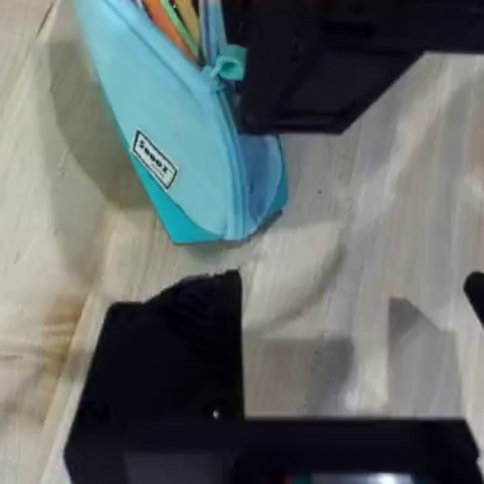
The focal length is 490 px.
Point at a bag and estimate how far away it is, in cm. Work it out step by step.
Position in the image: (209, 168)
Opposite edges: (156, 27), (239, 240)
Span in pixels = √((239 − 156)² + (240 − 27)²) = 229 px
Actual span ≈ 11.2 cm
Depth = focal length × actual span ÷ span in pixels = 490 × 11.2 ÷ 229 = 24.0 cm
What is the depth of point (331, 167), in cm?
32.1
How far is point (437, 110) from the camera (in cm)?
33.8
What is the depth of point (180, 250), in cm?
29.8
